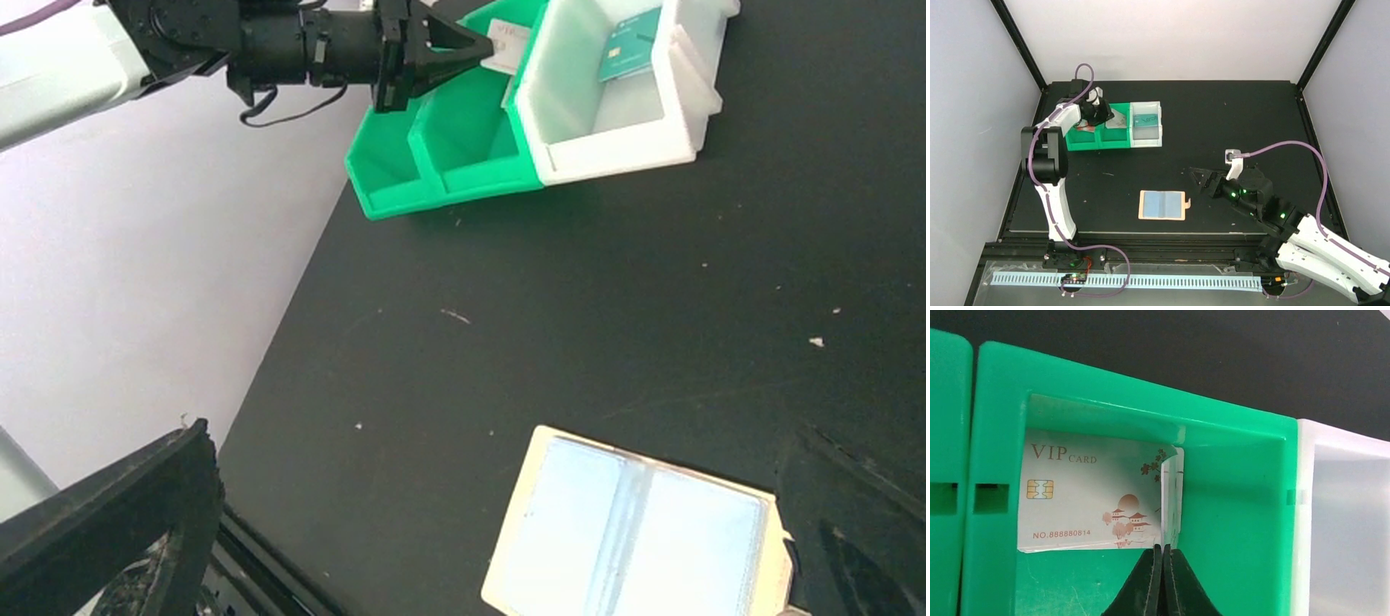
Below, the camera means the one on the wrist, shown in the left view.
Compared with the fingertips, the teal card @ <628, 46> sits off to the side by 10.7 centimeters to the right.
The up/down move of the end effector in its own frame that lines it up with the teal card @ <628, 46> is 1.3 centimeters up.
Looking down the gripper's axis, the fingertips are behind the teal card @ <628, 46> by 43.1 centimeters.
